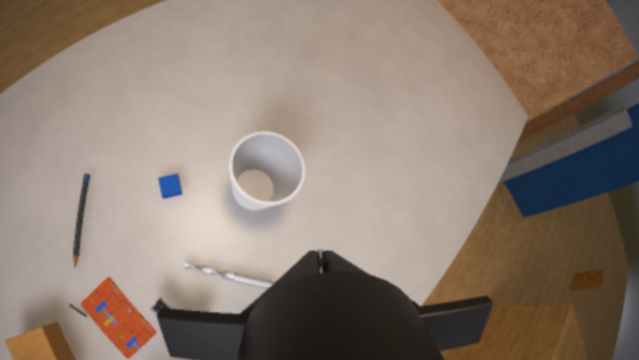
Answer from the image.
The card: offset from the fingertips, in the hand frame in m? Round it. Left: 0.22 meters, down: 0.14 meters, forward: 0.09 meters
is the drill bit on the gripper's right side Nope
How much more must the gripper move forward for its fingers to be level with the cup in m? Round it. 0.23 meters
